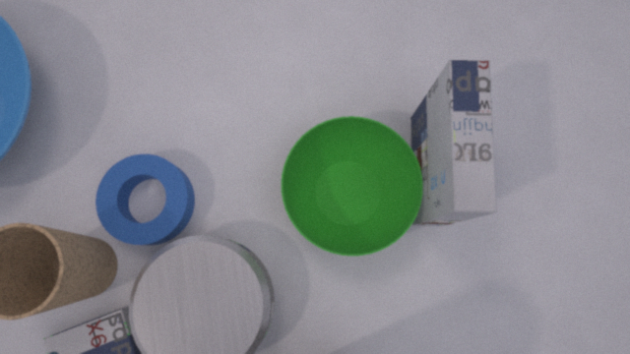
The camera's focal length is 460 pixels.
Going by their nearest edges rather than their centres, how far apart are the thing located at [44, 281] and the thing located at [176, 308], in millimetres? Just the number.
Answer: 23
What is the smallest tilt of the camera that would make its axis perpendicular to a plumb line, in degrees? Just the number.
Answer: 80
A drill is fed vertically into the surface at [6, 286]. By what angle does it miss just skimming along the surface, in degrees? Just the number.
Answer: 3
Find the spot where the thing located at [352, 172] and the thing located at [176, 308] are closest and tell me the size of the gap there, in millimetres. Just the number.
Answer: 32
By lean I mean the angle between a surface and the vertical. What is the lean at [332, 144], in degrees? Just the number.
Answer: 36
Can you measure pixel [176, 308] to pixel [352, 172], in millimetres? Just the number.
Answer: 142
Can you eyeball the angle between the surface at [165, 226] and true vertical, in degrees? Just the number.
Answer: 89
